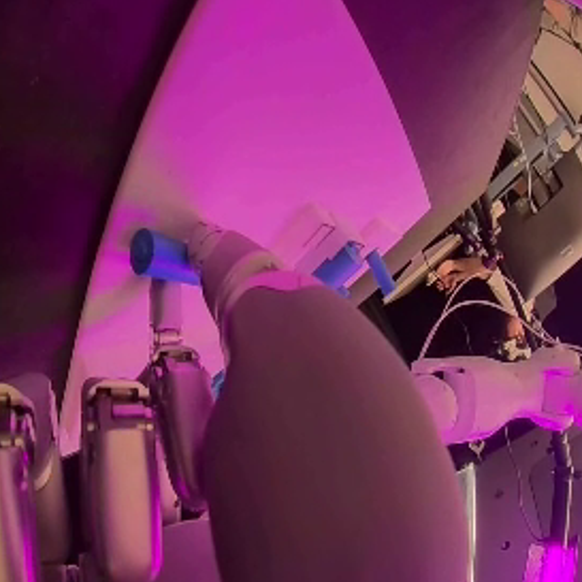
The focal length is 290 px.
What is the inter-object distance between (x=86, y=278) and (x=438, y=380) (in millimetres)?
444

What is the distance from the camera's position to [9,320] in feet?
0.26

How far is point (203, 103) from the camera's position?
0.259 ft

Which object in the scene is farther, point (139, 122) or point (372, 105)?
point (372, 105)

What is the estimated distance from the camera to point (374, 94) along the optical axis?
0.423ft

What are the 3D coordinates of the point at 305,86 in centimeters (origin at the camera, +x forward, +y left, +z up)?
(10.0, -0.8, 6.1)

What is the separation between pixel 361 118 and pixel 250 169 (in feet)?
0.21

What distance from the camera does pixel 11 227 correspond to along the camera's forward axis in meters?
0.06

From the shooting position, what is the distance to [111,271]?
10.0 cm

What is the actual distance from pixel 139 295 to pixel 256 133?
0.264 ft

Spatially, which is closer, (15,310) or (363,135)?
(15,310)

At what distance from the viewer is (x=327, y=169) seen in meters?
0.15

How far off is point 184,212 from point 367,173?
0.421 feet

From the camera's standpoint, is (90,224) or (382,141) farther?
(382,141)

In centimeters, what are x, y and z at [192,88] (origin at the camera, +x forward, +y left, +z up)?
(7.3, 2.5, 4.8)

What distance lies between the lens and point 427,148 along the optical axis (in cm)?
22.8

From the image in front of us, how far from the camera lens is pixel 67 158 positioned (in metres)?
0.06

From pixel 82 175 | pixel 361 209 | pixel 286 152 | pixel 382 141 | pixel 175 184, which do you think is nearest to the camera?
pixel 82 175

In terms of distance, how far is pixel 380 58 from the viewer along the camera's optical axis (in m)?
0.11

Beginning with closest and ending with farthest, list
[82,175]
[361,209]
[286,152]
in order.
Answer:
[82,175]
[286,152]
[361,209]

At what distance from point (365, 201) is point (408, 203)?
0.10 metres

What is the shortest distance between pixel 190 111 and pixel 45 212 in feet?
0.17

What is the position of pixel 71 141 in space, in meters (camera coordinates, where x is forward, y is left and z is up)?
(0.061, 0.058, 0.036)
